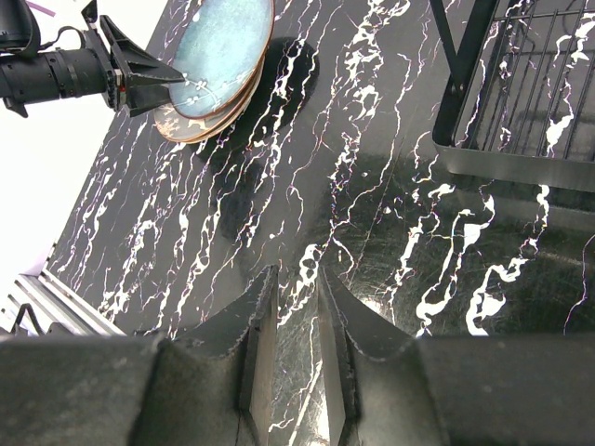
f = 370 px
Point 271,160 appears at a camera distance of 454 mm.
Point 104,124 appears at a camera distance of 713 mm.
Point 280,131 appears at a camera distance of 461 mm.
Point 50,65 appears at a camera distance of 432 mm.
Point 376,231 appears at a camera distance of 356 mm.
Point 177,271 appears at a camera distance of 485 mm.
